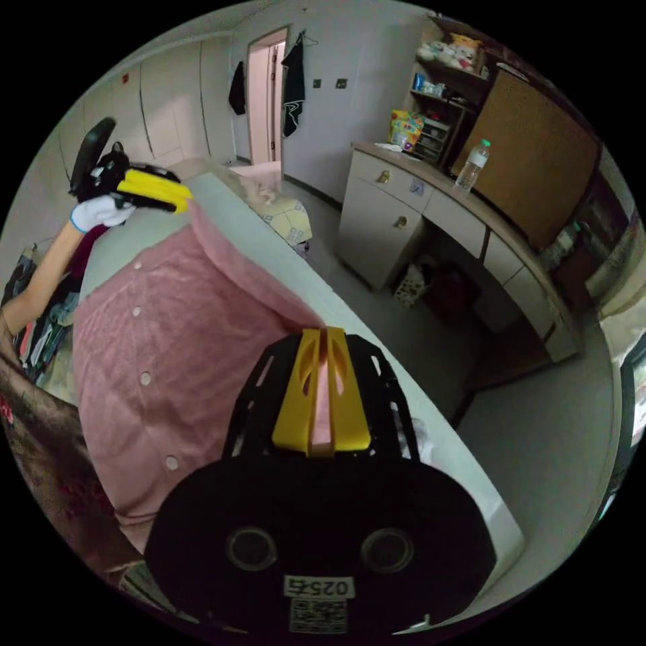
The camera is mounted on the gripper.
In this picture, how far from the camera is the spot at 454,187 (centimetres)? 52.3 cm
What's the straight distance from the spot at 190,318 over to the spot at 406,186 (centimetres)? 91.2 cm
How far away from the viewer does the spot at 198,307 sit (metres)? 0.223 m
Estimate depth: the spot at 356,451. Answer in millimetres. 57 mm
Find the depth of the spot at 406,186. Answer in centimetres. 63.3 cm
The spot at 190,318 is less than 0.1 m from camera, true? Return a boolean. false
